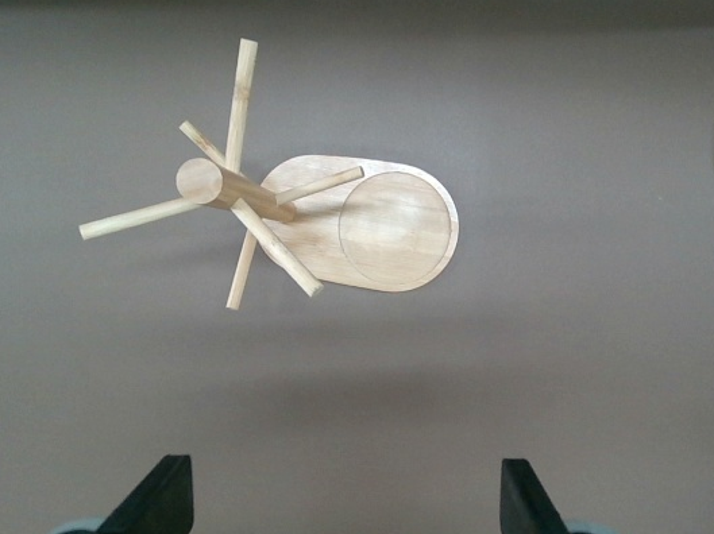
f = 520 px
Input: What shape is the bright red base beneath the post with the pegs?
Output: It's pale wood, not red; a rounded oblong.
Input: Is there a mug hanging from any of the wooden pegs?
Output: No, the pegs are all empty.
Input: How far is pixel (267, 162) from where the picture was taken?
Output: That's 22.2 inches.
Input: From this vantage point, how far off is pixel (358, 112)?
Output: It's 22.0 inches away.
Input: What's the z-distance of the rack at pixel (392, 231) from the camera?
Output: It's roughly 22.1 inches from the lens.
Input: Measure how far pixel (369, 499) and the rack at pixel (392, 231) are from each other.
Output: I'd say 11.8 inches.
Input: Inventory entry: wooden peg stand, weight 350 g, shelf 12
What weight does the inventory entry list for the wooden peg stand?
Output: 350 g
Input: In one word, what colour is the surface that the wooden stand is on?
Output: Grey
